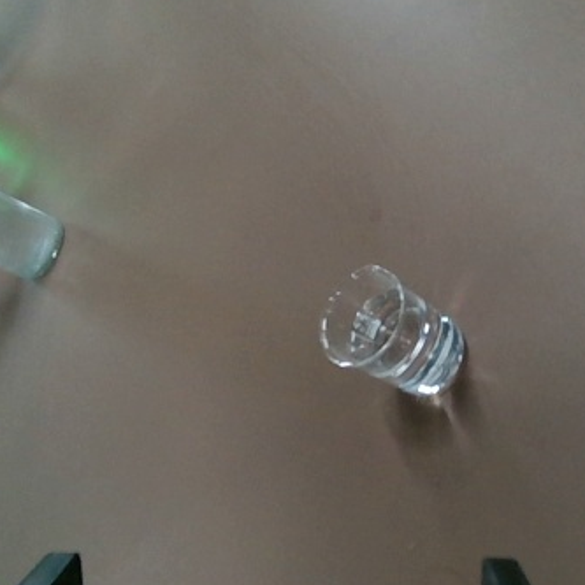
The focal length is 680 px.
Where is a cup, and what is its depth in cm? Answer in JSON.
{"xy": [382, 331], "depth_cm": 33.8}
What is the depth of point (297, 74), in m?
0.529
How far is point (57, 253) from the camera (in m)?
0.696
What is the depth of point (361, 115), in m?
0.461
